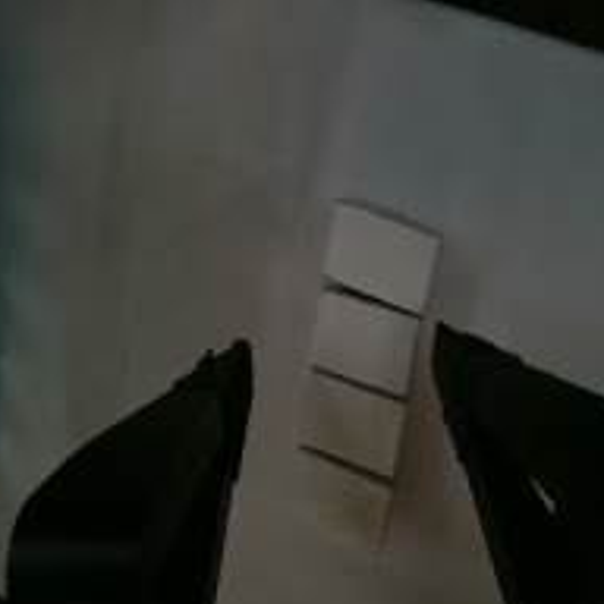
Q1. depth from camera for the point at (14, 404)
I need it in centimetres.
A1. Depth: 26.7 cm.

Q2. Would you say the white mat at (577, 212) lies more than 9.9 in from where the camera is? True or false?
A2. false

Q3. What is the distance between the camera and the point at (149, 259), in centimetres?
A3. The depth is 23.5 cm.

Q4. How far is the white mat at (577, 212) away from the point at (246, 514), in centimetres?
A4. I'd say 17.6 cm.

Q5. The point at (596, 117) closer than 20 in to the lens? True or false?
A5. true

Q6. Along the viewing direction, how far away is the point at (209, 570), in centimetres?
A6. Close to 10.7 cm.

